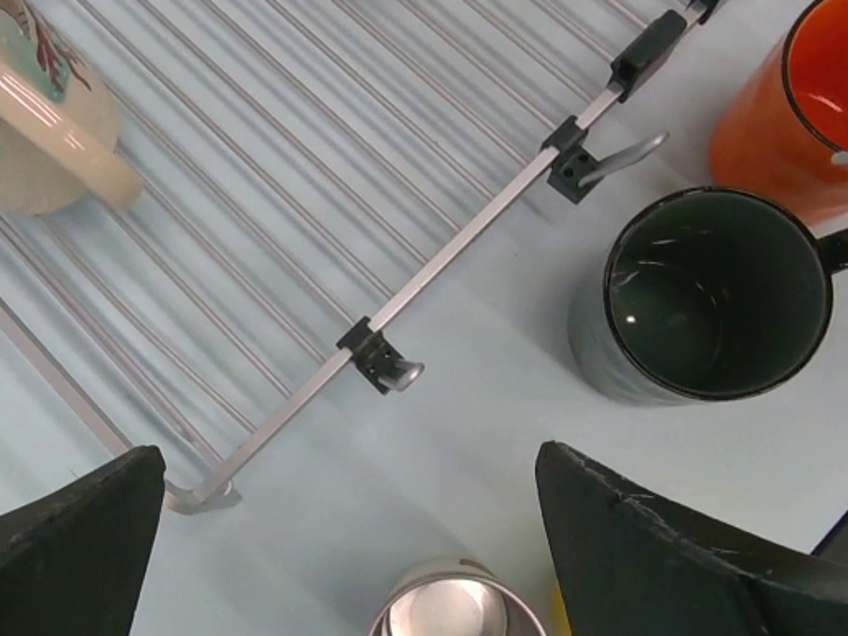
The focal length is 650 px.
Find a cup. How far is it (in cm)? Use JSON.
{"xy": [707, 305], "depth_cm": 33.5}
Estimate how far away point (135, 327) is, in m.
0.352
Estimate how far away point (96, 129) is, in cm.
31.6
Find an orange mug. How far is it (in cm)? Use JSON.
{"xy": [796, 142], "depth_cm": 27.9}
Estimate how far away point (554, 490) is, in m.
0.134
